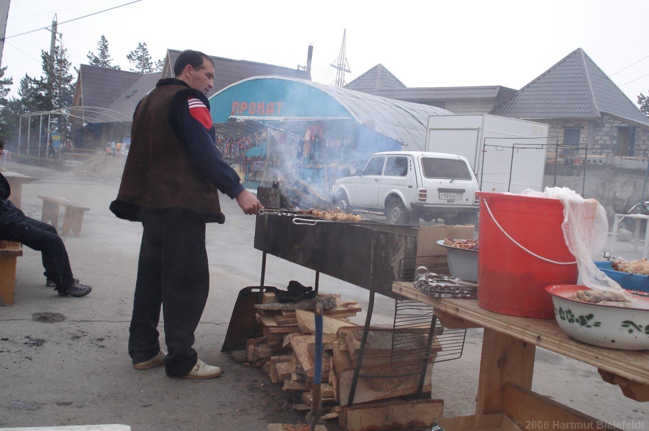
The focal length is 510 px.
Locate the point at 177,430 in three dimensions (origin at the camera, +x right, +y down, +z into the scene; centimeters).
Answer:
(-83, 122, 291)

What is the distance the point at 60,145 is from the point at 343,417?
3985cm

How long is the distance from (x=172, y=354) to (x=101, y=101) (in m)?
43.1

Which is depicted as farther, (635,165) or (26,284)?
(635,165)

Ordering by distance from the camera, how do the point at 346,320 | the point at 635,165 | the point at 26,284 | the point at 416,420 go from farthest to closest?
the point at 635,165, the point at 26,284, the point at 346,320, the point at 416,420

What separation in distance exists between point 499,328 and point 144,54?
8035cm

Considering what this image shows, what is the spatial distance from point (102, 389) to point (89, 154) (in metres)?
33.2

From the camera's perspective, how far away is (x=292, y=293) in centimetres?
417

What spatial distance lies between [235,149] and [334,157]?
5910 millimetres

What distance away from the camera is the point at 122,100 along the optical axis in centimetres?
4047

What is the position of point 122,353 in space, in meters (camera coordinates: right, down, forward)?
(-1.57, 1.08, 3.99)

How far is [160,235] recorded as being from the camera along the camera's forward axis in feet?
11.5

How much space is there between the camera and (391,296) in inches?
117

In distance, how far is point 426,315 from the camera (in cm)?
327

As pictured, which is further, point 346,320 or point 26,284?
point 26,284

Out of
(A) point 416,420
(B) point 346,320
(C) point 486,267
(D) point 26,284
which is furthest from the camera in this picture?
(D) point 26,284

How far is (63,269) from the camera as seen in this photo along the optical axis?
5180 mm

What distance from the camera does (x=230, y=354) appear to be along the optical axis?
4160 mm

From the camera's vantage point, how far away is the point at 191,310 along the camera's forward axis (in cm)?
346

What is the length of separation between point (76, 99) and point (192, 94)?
47.1 meters

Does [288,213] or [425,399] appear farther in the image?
[288,213]

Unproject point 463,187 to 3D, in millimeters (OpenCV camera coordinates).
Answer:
(3386, -676, 12477)

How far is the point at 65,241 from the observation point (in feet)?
27.9
